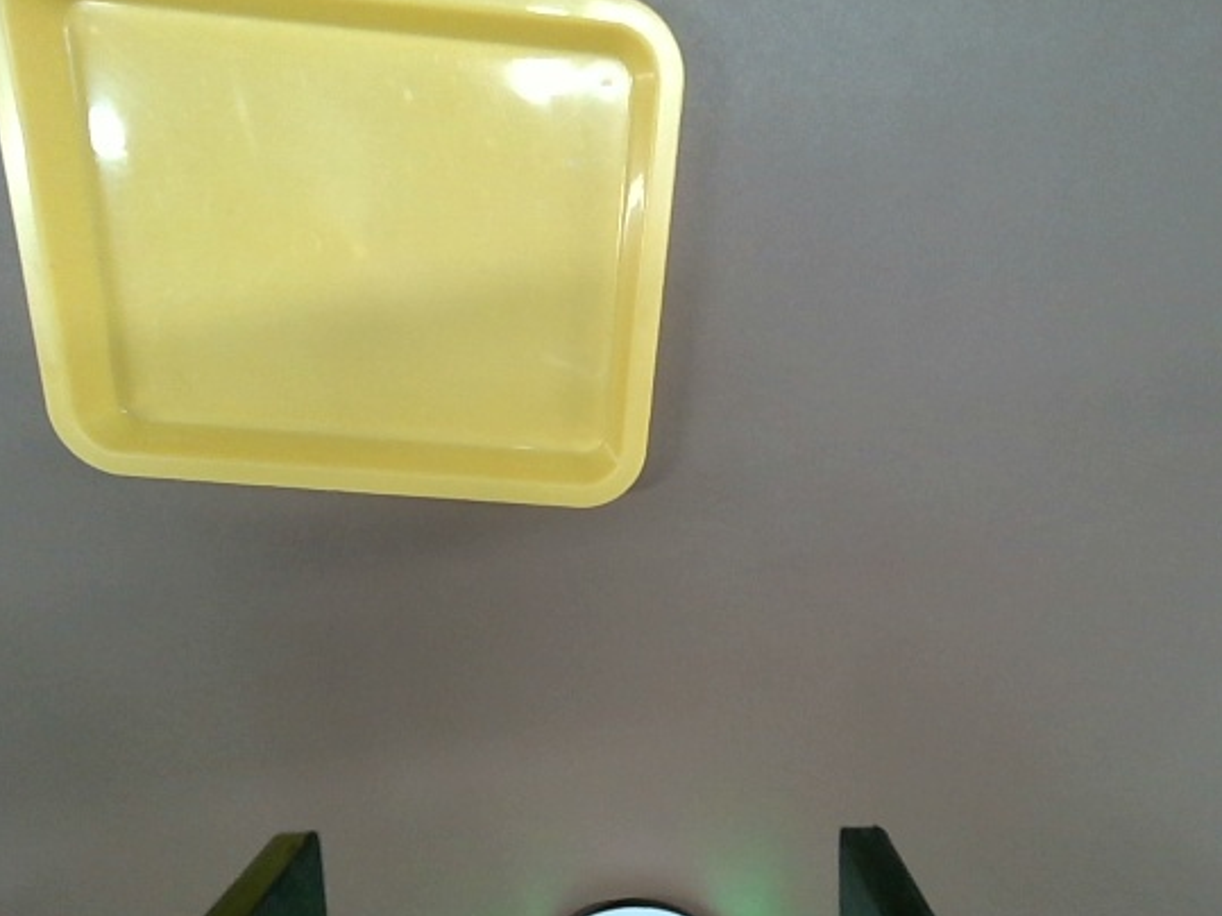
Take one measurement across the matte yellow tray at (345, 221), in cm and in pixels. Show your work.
Physical span ~ 33.1 cm
Opposite edges: (13, 209), (665, 250)
Apparent span = sqrt((665 - 13)**2 + (250 - 209)**2) = 653 px
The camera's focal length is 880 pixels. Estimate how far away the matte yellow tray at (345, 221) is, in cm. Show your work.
Depth = focal length * physical span / apparent span = 880 * 33.1 / 653 = 44.6 cm
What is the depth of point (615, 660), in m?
0.59
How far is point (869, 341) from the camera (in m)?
0.51
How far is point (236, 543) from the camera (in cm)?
54.5
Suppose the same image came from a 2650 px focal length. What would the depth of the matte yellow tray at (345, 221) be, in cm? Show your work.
Depth = focal length * physical span / apparent span = 2650 * 33.1 / 653 = 134.3 cm
